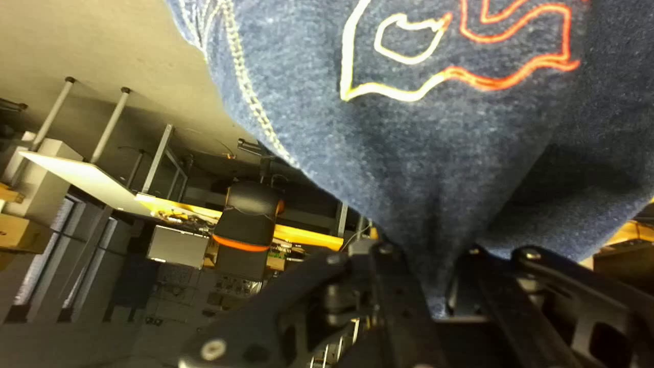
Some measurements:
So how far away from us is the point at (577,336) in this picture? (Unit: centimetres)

About 10.3cm from the camera.

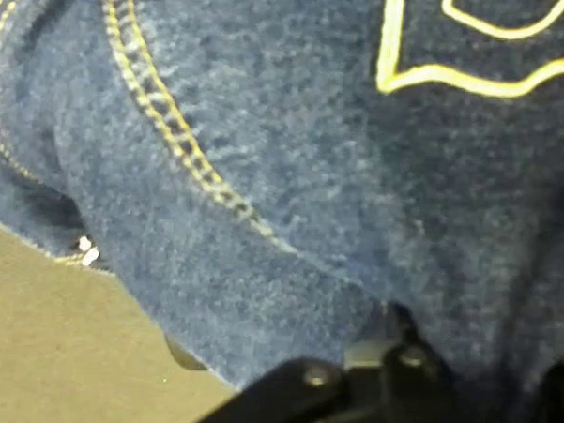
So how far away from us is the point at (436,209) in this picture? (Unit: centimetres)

About 12.1cm from the camera.

